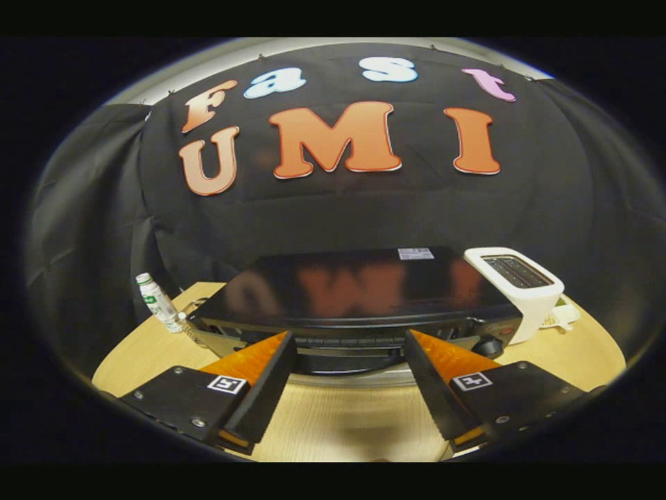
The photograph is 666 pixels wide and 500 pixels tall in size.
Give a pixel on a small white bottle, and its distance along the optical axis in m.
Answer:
(158, 302), 0.496 m

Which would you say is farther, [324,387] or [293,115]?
[293,115]

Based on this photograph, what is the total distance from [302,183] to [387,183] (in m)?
0.265

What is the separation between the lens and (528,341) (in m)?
0.287

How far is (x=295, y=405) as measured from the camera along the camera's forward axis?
282 millimetres

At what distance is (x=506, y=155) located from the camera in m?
0.515

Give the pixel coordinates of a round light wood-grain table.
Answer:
(344, 423)

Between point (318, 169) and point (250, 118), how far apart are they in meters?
0.336

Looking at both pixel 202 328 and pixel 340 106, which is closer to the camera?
pixel 202 328

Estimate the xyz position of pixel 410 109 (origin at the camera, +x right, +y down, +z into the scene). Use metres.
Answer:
(0.217, -0.485, 0.524)

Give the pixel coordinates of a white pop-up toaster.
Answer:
[524, 288]

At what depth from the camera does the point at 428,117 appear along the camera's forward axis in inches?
20.65

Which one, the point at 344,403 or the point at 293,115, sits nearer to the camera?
the point at 344,403

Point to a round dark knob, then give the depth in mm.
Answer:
[490, 345], 170 mm

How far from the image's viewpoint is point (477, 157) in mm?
556

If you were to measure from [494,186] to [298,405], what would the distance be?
2.754ft

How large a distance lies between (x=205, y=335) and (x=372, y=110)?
729 millimetres

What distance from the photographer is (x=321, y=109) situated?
580 millimetres

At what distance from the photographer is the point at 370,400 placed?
0.273 metres

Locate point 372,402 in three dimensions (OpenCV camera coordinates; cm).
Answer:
(5.5, 26.6, 26.8)

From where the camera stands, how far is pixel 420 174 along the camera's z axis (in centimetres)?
61.8
